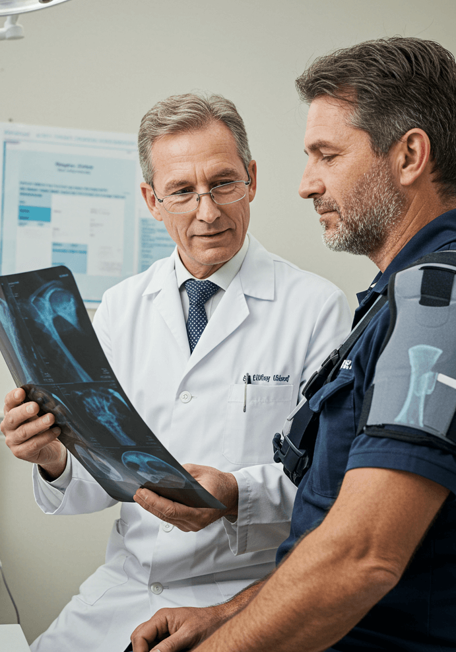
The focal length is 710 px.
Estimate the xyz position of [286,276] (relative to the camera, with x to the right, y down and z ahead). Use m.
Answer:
(0.14, -0.12, 1.74)

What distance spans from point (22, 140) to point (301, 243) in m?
0.96

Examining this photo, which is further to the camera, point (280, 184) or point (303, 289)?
point (280, 184)

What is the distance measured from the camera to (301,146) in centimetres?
244

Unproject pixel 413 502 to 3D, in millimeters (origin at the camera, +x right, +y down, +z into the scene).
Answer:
(200, 190, 763)

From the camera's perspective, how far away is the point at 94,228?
2262 millimetres

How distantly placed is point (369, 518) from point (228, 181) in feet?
3.44

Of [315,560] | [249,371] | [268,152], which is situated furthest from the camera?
[268,152]

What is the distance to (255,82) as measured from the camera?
2420mm

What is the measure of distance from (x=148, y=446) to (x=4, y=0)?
67cm

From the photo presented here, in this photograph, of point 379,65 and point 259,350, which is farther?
point 259,350

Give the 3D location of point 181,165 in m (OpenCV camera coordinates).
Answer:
(-0.11, -0.37, 1.63)

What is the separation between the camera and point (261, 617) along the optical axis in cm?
82

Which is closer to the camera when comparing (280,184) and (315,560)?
(315,560)

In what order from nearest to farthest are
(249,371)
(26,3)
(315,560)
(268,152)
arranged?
(315,560) < (26,3) < (249,371) < (268,152)

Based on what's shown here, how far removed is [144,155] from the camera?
1.75 m

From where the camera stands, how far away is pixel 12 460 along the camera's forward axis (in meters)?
2.21

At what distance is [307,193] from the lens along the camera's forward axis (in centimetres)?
119

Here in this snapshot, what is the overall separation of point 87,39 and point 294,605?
2.00m

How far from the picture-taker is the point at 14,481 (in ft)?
7.24

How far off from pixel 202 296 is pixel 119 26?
1137 mm

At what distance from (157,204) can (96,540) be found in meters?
1.14

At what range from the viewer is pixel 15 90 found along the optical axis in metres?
2.23
